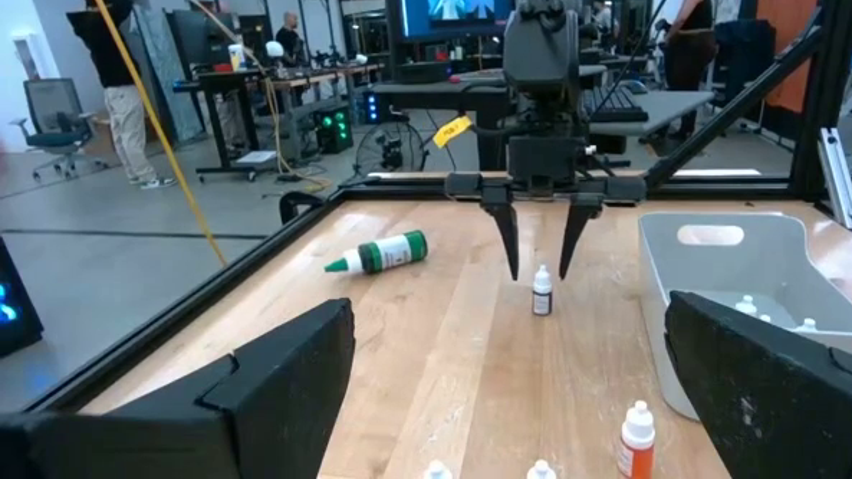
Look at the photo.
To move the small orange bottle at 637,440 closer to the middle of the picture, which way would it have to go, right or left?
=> Left
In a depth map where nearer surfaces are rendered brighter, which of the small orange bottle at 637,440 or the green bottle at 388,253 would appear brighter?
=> The small orange bottle
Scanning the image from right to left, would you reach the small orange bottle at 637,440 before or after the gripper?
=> Before
